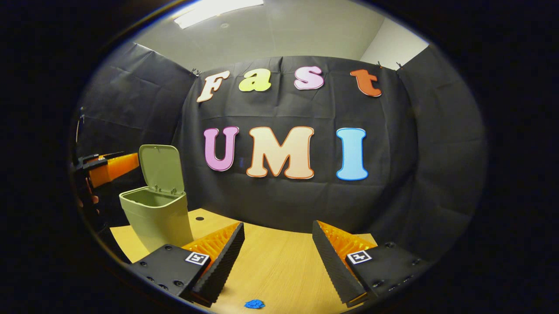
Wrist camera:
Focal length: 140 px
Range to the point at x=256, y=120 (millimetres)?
Maybe 780 mm.

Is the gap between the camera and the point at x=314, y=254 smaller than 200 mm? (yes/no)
no

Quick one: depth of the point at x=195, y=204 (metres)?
The camera is 0.905 m from the point at x=195, y=204.

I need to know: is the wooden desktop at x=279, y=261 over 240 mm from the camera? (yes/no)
yes

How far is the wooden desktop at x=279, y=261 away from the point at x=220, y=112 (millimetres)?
Straight line: 1008 mm.

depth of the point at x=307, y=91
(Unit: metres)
0.709 m or so.

